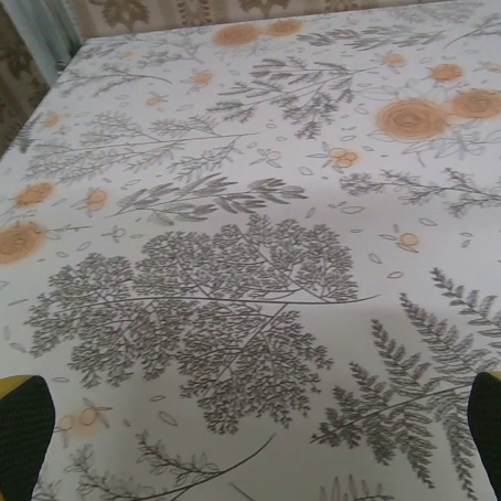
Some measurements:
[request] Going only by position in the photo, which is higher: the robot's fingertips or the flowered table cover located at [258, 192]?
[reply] the flowered table cover located at [258, 192]
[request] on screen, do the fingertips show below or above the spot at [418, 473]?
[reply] above
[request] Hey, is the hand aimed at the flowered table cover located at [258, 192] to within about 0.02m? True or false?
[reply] true
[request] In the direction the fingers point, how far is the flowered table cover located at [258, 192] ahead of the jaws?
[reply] 15cm
